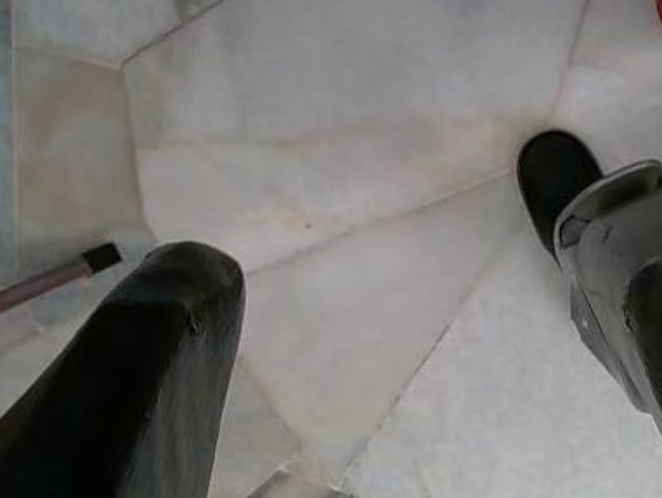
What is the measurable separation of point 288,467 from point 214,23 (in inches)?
17.12

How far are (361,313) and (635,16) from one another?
35.4 cm

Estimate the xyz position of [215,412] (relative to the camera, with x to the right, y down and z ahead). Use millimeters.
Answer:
(-15, 22, 95)

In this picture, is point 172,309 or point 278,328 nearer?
point 172,309

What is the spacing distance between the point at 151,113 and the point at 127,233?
0.120m

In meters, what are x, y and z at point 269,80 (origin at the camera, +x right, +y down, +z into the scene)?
(-0.055, -0.152, 0.638)

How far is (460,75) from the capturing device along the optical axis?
0.599m

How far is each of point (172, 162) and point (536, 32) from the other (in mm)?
353

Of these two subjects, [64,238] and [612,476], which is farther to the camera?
[64,238]

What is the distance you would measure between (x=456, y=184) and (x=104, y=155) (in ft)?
1.109

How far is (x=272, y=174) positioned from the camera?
656mm

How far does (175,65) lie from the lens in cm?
65.5

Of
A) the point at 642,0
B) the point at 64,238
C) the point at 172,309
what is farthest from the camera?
the point at 64,238

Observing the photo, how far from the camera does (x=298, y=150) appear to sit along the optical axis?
25.40 inches

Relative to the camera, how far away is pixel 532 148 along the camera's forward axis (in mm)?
586

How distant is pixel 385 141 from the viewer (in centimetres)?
62.5

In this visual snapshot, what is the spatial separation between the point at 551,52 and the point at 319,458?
443 millimetres

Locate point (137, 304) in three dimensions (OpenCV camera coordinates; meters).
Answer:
(-0.021, 0.006, 0.078)

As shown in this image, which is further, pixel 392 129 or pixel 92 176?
pixel 92 176

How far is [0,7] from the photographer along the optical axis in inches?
26.96

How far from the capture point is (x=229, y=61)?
0.642 m

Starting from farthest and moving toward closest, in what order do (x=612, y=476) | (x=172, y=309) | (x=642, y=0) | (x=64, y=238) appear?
1. (x=64, y=238)
2. (x=612, y=476)
3. (x=642, y=0)
4. (x=172, y=309)

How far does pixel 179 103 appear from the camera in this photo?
2.173 ft
